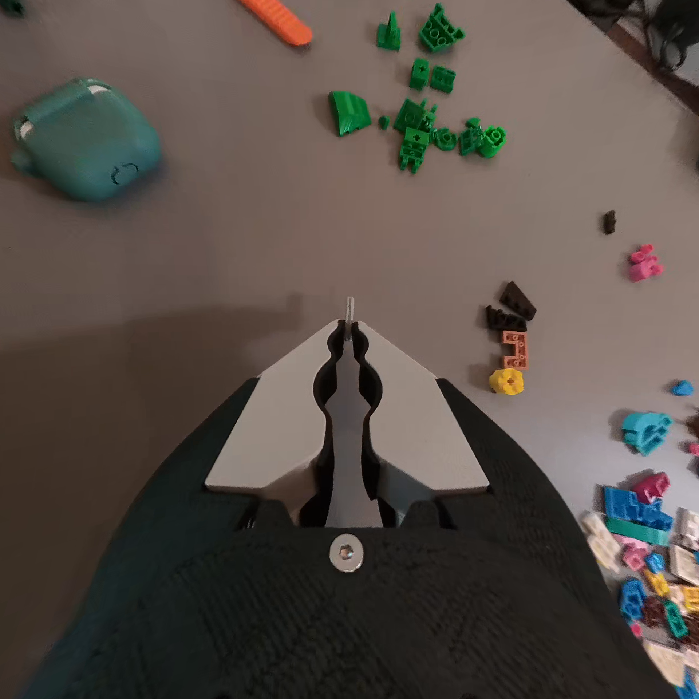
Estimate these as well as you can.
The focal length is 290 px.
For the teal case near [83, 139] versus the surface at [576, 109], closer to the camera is the teal case near [83, 139].
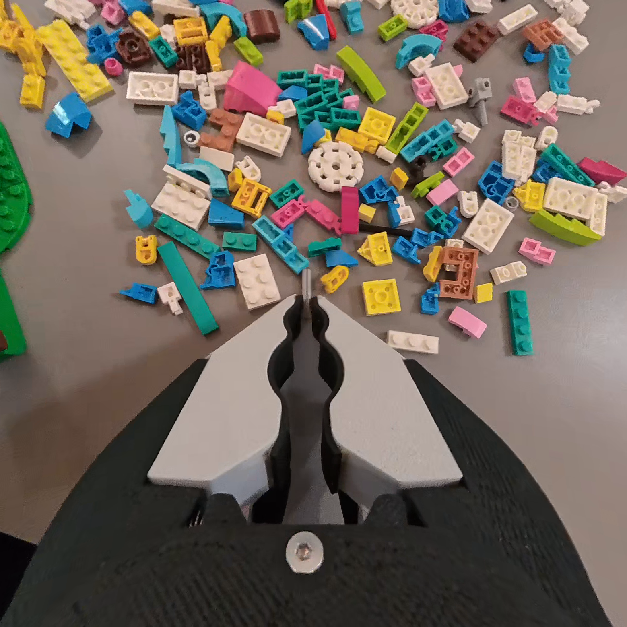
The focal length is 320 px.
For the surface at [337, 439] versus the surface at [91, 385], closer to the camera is the surface at [337, 439].
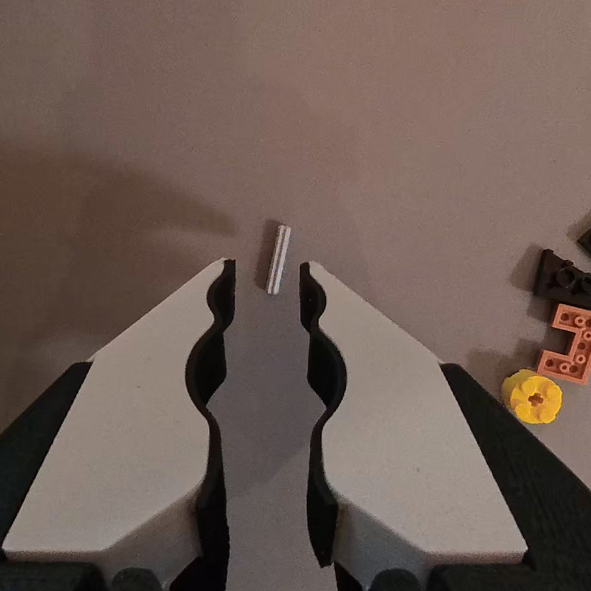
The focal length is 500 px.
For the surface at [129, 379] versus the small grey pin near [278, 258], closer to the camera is the surface at [129, 379].
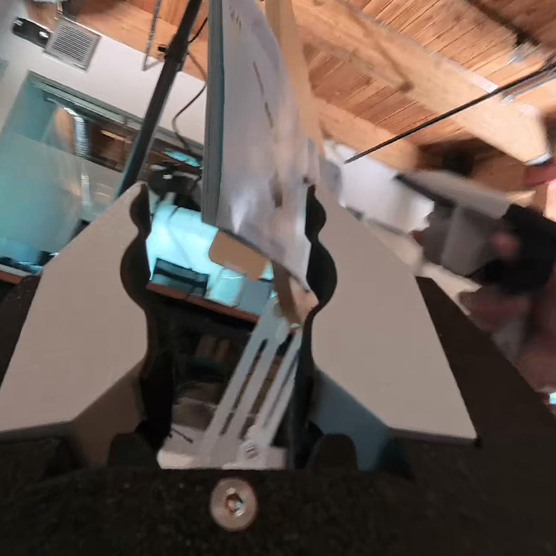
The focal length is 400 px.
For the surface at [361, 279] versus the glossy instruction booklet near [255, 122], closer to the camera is the surface at [361, 279].
